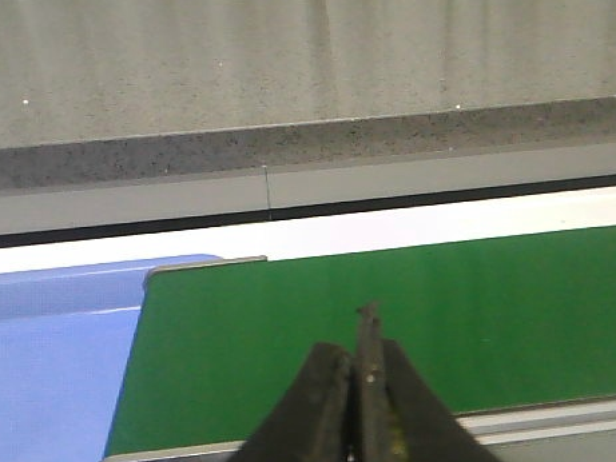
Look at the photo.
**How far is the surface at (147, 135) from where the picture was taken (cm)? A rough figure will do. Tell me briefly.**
The camera is 56 cm from the surface at (147, 135).

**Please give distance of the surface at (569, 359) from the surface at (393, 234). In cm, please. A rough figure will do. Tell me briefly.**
Around 27 cm.

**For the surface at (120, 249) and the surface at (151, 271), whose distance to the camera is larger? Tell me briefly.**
The surface at (120, 249), I'd say.

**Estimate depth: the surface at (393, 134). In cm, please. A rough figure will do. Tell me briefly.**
Estimated at 58 cm.

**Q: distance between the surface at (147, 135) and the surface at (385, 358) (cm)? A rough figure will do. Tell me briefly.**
Roughly 49 cm in a straight line.

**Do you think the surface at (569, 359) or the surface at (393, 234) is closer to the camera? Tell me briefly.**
Closer: the surface at (569, 359)

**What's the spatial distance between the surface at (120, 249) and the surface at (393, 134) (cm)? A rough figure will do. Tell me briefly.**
About 26 cm apart.

